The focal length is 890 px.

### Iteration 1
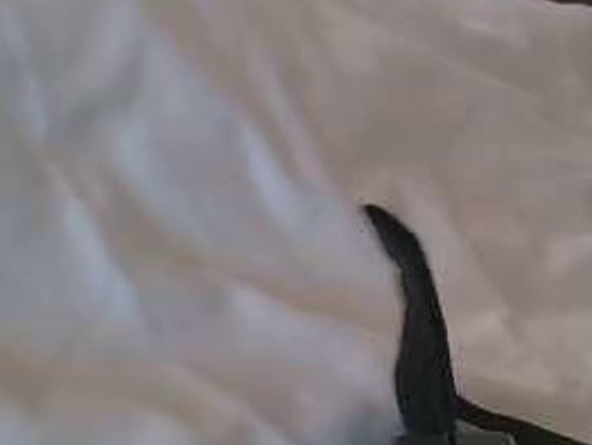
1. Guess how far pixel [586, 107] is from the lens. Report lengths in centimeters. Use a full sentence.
Seen from the camera, pixel [586, 107] lies at a depth of 83.6 centimeters.
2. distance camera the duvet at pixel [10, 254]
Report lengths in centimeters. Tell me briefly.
The depth of the duvet at pixel [10, 254] is 26.0 centimeters.
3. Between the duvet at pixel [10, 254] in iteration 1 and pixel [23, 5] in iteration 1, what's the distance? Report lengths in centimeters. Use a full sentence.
The real-world distance between the duvet at pixel [10, 254] in iteration 1 and pixel [23, 5] in iteration 1 is approximately 7.6 centimeters.

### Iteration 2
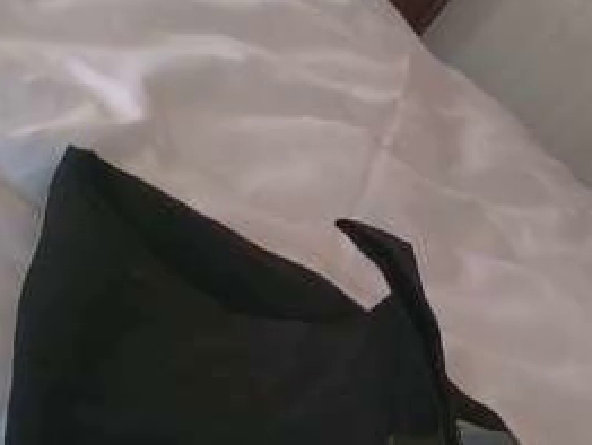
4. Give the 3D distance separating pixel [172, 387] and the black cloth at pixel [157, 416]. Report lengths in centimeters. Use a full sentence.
Measured in 3D, the distance from pixel [172, 387] to the black cloth at pixel [157, 416] is 1.5 centimeters.
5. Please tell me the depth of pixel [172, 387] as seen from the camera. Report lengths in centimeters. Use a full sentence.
From the viewpoint of this photo, pixel [172, 387] is 28.0 centimeters away.
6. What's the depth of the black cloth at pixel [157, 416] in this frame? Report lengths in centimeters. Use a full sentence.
The estimated depth of the black cloth at pixel [157, 416] from the camera is 26.7 centimeters.
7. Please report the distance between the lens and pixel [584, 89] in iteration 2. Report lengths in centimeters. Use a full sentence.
Pixel [584, 89] in iteration 2 lies at roughly 339.5 centimeters from the camera.
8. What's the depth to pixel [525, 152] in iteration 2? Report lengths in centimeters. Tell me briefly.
The depth at pixel [525, 152] in iteration 2 is 122.0 centimeters.
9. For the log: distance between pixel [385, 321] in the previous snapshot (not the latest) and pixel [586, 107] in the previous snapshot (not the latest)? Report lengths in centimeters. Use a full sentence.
Measured point to point, pixel [385, 321] in the previous snapshot (not the latest) and pixel [586, 107] in the previous snapshot (not the latest) are 56.1 centimeters apart.
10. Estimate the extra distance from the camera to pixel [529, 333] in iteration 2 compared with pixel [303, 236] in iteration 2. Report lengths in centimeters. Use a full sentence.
Pixel [529, 333] in iteration 2 sits deeper in the scene than pixel [303, 236] in iteration 2, by 12.1 centimeters.
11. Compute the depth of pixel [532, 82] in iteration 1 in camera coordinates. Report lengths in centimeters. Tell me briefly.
The depth at pixel [532, 82] in iteration 1 is 73.1 centimeters.
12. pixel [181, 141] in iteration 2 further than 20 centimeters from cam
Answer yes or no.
Yes.
